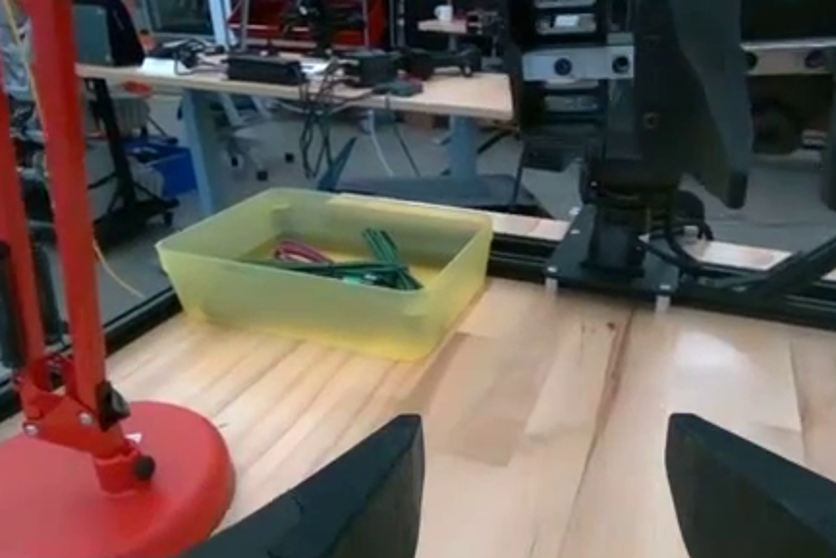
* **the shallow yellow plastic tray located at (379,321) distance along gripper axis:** 36.7 centimetres.
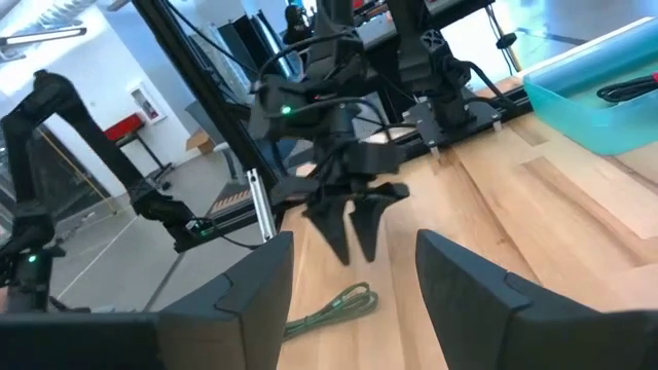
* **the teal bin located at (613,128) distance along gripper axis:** 27.5 centimetres.
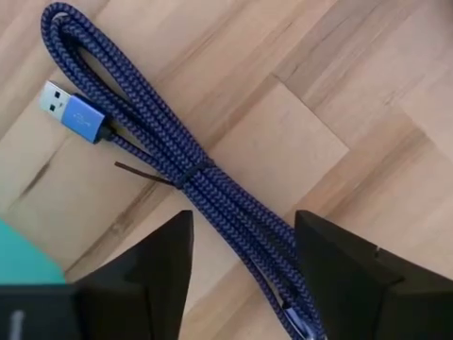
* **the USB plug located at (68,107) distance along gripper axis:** 3.0 centimetres.
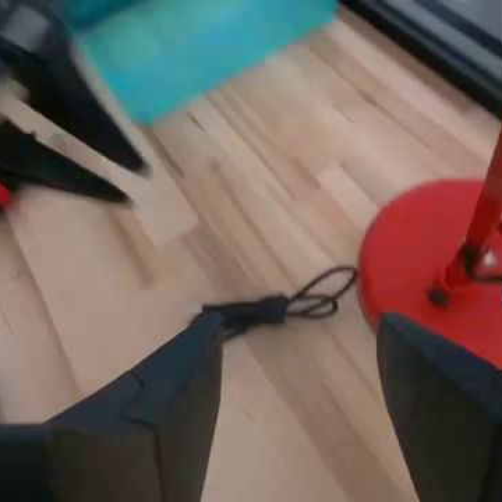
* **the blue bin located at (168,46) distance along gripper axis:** 41.1 centimetres.
